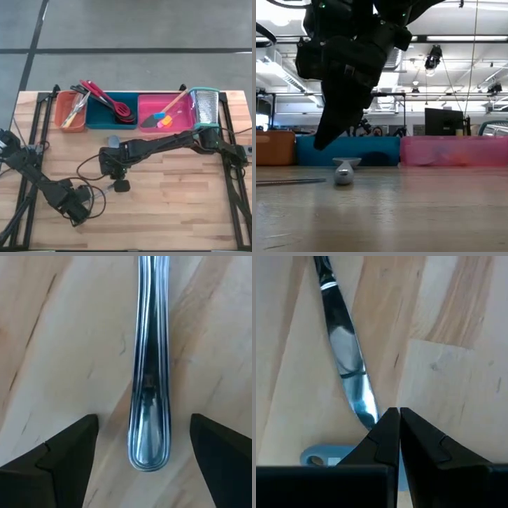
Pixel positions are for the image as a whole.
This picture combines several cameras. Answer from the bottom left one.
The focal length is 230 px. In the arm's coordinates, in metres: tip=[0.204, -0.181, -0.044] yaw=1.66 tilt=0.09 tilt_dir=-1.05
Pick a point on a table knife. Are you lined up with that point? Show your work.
Table knife: at (150, 361)
Going straight down, the gripper lands at: (143, 423)
Error right in the image ≈ 0.002 m
Error up in the image ≈ 0.033 m
Image right, in the arm's axes = (cos(yaw), sin(yaw)) = (cos(1.66), sin(1.66)) = (-0.089, 0.996)
Image up, in the arm's axes = (-sin(yaw), cos(yaw)) = (-0.996, -0.089)
Move = error right * image right + error up * image up = 0.002 * (-0.089, 0.996) + 0.033 * (-0.996, -0.089) = (-0.033, -0.001) m
Target = tip + move = (0.204, -0.181) + (-0.033, -0.001) = (0.171, -0.182) m
Distance to move = sqrt((-0.033)^2 + (-0.001)^2) = 0.033 m
Lined up (within 0.02 m)? 0.033 >= 0.02, so no
